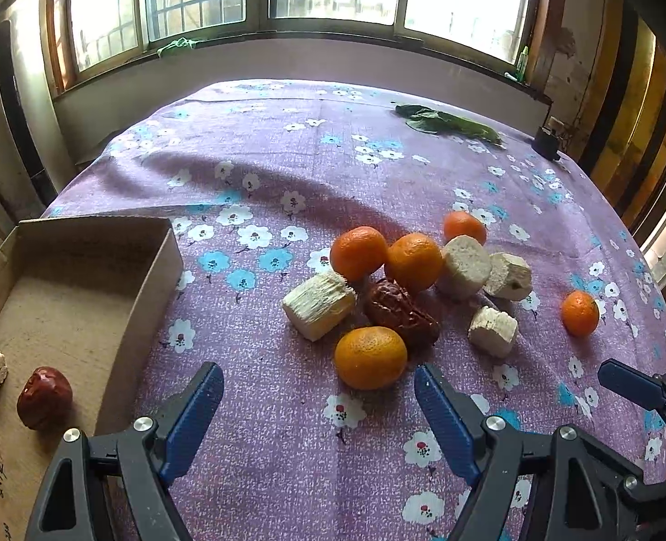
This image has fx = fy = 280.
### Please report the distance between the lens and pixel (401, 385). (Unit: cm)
13.2 cm.

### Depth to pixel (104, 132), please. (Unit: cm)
108.7 cm.

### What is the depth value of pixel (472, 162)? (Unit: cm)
32.0 cm.

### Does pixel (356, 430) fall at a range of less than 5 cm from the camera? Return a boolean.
False

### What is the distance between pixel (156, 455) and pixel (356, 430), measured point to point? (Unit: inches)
3.6 in.

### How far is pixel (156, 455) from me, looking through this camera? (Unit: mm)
55 mm.

